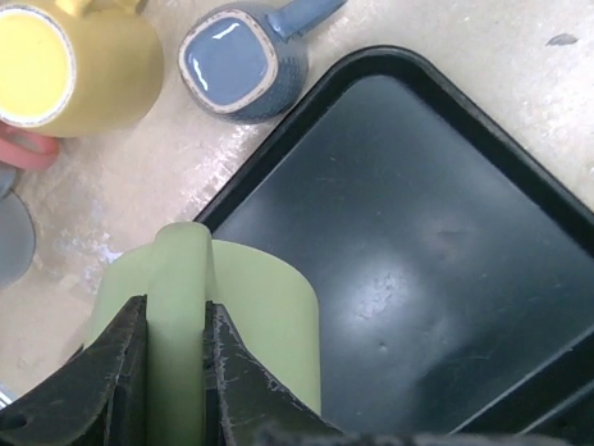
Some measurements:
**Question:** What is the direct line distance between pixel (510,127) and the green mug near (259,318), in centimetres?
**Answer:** Approximately 23.6 centimetres.

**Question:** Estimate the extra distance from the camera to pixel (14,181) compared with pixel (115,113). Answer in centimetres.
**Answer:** Approximately 6.8 centimetres.

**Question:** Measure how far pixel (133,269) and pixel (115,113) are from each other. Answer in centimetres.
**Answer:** They're about 15.6 centimetres apart.

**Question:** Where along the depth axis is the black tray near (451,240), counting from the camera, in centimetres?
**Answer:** Close to 35.6 centimetres.

